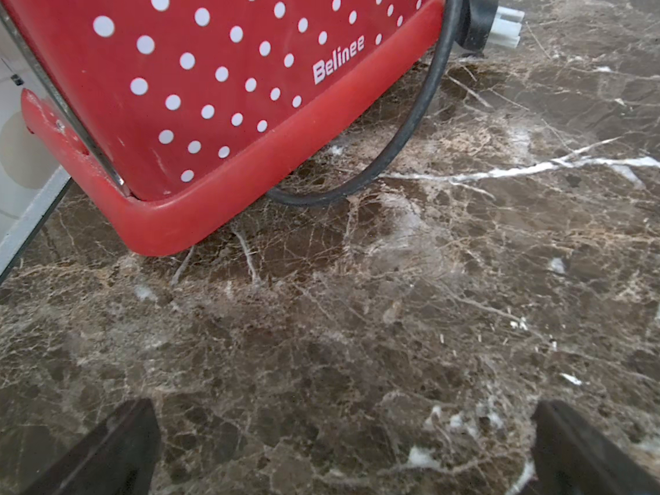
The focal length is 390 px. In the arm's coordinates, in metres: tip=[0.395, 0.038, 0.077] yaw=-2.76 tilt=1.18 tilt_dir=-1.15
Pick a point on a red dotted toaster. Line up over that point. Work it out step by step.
Red dotted toaster: at (213, 30)
Spot straight below the gripper: (360, 468)
Gap right in the image ≈ -0.049 m
Gap up in the image ≈ 0.127 m
Image right, in the arm's axes = (cos(yaw), sin(yaw)) = (cos(-2.76), sin(-2.76)) = (-0.928, -0.372)
Image up, in the arm's axes = (-sin(yaw), cos(yaw)) = (0.372, -0.928)
Move = gap right × image right + gap up × image up = -0.049 × (-0.928, -0.372) + 0.127 × (0.372, -0.928) = (0.093, -0.100) m
New position = tip + move = (0.395, 0.038) + (0.093, -0.100) = (0.488, -0.062) m
Distance to move = √(0.093² + (-0.100)²) = 0.137 m
Already lined up (within 0.02 m)? 0.137 ≥ 0.02, so no
